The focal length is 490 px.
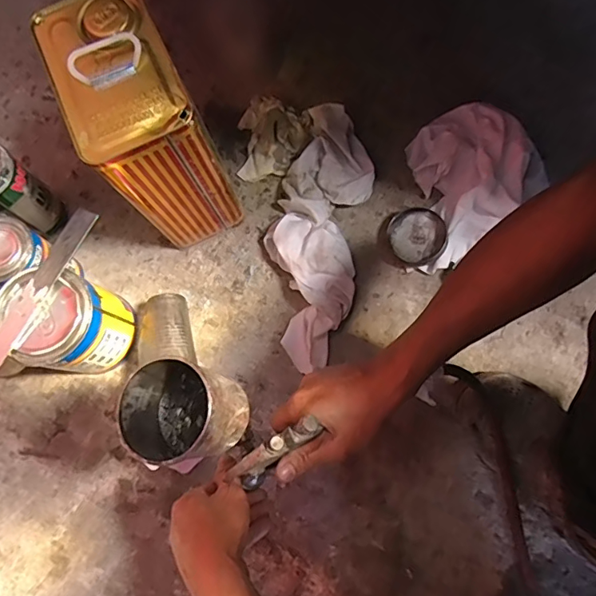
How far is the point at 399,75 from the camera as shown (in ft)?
2.28

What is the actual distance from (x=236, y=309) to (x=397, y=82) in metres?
0.40

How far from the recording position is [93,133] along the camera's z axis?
0.42 m

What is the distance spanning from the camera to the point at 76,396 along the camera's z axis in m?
0.63

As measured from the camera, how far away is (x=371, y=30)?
26.89 inches

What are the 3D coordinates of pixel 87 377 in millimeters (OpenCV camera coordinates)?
(-267, 100, 634)

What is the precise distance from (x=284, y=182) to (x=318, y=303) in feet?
0.57

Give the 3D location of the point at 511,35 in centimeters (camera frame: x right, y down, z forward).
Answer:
(30.7, -37.7, 69.3)

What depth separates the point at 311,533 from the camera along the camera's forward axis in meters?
0.59

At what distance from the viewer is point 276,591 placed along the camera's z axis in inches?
22.82

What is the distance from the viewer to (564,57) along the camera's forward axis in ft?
2.18

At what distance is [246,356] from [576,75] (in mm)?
581

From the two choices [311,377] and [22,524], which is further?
[22,524]

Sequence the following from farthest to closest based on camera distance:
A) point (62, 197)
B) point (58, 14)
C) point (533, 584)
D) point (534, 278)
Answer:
point (62, 197) → point (533, 584) → point (58, 14) → point (534, 278)

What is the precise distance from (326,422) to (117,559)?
0.35 meters

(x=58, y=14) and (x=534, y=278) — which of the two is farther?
(x=58, y=14)

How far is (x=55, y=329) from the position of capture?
0.52 metres

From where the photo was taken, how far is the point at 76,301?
0.52 meters

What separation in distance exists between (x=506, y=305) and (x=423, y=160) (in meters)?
0.33

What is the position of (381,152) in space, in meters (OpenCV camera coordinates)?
(0.113, -0.197, 0.661)

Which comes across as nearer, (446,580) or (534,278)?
(534,278)

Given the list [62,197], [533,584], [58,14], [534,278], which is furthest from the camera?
[62,197]

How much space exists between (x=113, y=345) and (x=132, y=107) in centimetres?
27.9
